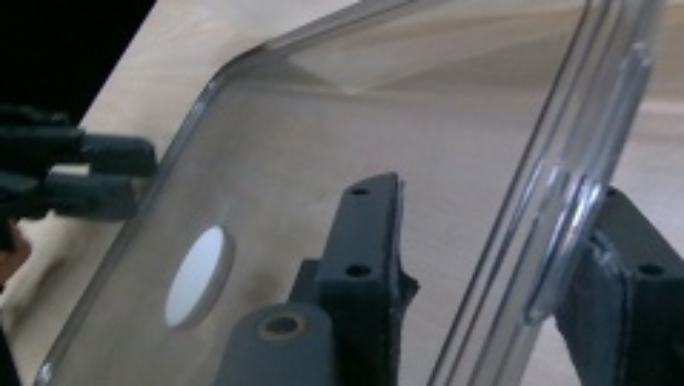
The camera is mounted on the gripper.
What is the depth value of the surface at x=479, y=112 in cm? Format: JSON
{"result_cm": 18}
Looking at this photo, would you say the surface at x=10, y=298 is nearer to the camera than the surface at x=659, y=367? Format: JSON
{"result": false}
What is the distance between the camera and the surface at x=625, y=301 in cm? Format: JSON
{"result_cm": 7}
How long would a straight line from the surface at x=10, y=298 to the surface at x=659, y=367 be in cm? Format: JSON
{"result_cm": 51}
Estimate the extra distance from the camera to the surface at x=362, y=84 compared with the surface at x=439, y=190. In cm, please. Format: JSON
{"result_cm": 6}
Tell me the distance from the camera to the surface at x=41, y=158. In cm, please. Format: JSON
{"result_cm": 36}
